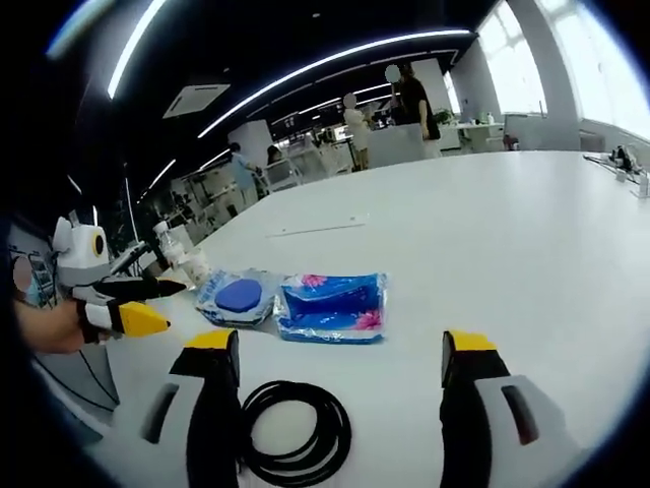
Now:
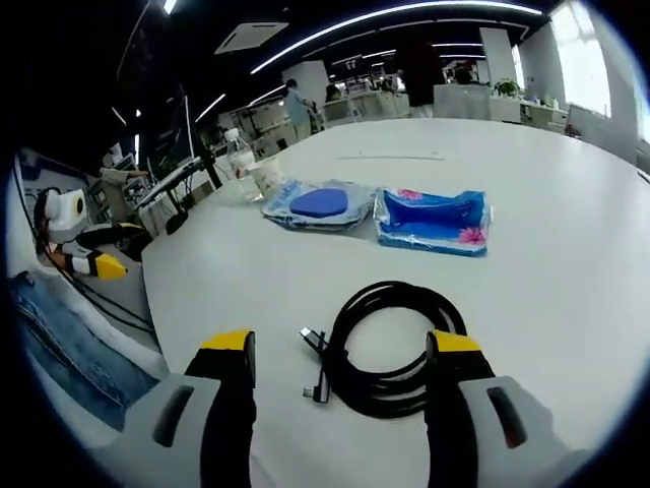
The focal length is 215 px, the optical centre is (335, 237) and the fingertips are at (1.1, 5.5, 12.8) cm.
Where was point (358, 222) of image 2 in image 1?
[261, 319]
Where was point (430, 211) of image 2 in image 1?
[326, 302]
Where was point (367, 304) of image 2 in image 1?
[261, 401]
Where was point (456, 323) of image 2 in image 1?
[342, 415]
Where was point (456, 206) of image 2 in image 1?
[351, 293]
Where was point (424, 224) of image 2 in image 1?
[323, 313]
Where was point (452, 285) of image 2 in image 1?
[343, 376]
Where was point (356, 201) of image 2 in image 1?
[268, 293]
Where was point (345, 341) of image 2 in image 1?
[251, 430]
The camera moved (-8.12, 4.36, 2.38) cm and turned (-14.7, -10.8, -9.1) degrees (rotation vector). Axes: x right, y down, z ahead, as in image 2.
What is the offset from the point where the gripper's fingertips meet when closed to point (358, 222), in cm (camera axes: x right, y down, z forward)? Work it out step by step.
Same point in image 1: (261, 319)
Lens distortion: too large to triangulate
Depth by eye: about 26.1 cm
Right of the camera = (x - centre x) * depth / focal length = (358 - 335) * 26.1 / 215 = 2.8 cm
Down from the camera = (y - centre y) * depth / focal length = (222 - 237) * 26.1 / 215 = -1.8 cm
From the fingertips = (right, down, depth) - fingertips = (2.8, -1.8, 26.1) - (1.1, 5.5, 12.8) = (1.7, -7.3, 13.3) cm
Between the fingers? no
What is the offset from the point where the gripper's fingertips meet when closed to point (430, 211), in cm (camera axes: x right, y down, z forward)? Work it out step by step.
Same point in image 1: (326, 302)
Lens distortion: too large to triangulate
Depth by eye: about 23.3 cm
Right of the camera: about 11.0 cm
Down from the camera: about -3.0 cm
From the fingertips = (right, down, depth) - fingertips = (11.0, -3.0, 23.3) - (1.1, 5.5, 12.8) = (9.9, -8.5, 10.5) cm
Between the fingers? no
